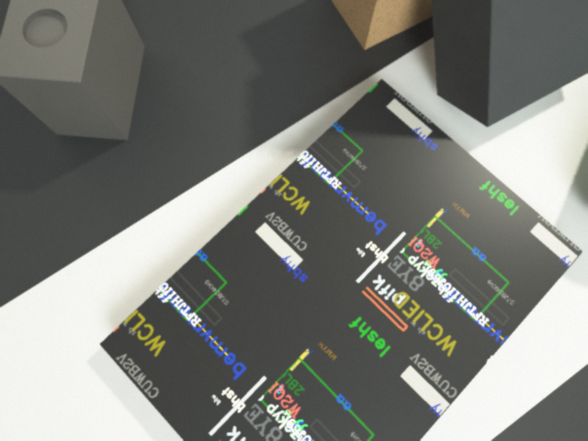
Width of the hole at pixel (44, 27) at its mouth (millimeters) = 22 millimetres
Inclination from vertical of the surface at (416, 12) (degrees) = 0 deg
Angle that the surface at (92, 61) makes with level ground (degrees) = 90 deg
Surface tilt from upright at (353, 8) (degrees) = 0 deg
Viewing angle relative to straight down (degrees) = 14 deg
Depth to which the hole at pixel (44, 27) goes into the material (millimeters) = 4 millimetres
